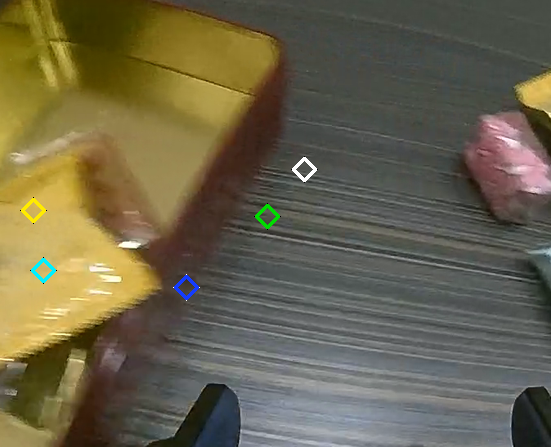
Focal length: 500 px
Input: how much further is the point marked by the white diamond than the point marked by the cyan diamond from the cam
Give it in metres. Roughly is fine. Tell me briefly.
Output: About 0.09 metres.
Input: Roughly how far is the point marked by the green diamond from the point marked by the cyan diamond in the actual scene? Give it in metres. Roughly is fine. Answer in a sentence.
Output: I get 0.11 metres.
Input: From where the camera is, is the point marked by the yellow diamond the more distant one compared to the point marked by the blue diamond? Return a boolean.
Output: false
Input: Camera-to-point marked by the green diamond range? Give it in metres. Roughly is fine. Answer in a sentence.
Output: The camera is 0.23 metres from the point marked by the green diamond.
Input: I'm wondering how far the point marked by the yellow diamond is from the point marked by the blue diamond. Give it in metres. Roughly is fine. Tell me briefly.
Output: ~0.07 metres
